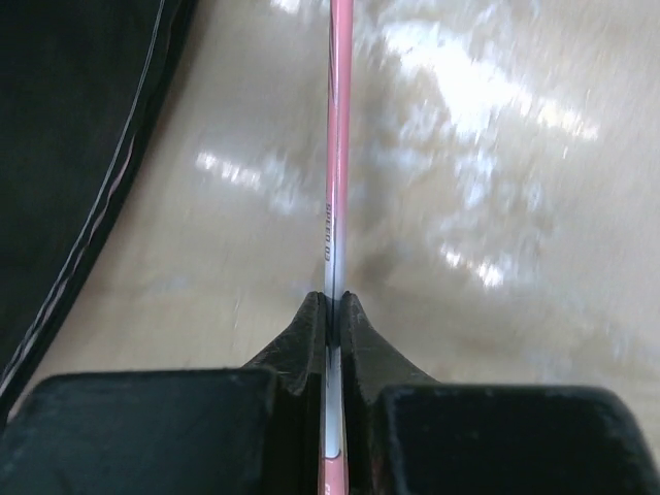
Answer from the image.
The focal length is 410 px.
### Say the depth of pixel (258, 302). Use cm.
About 18.0 centimetres from the camera.

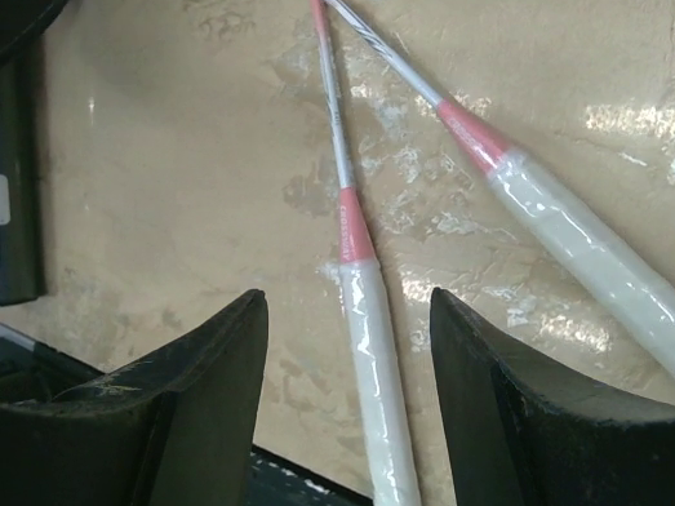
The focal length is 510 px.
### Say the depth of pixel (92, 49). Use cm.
About 42.8 centimetres from the camera.

